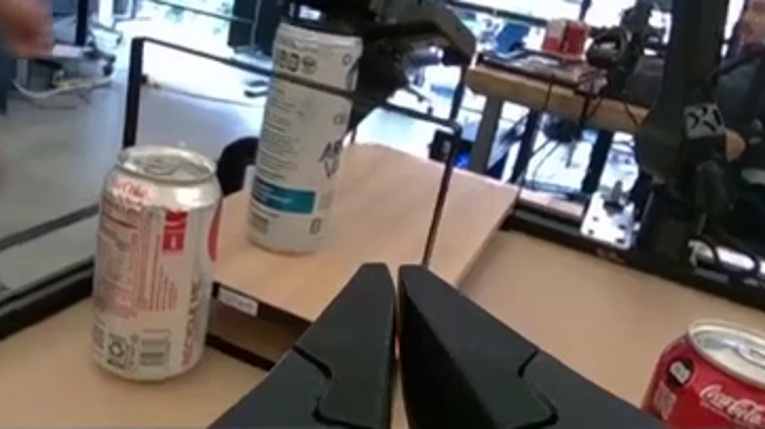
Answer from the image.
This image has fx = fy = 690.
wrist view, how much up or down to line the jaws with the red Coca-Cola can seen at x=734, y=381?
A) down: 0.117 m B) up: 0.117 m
A)
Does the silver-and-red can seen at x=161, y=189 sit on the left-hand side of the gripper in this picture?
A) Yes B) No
A)
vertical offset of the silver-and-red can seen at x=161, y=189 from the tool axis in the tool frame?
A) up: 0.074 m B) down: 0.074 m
B)
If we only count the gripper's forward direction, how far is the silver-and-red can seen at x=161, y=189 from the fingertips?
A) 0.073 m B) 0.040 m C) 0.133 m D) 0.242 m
D)
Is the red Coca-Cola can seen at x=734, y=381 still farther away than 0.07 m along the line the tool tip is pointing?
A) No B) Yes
B)
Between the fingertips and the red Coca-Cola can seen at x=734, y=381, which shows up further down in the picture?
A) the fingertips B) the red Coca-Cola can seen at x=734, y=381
B)
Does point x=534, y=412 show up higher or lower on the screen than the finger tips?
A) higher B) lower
B)
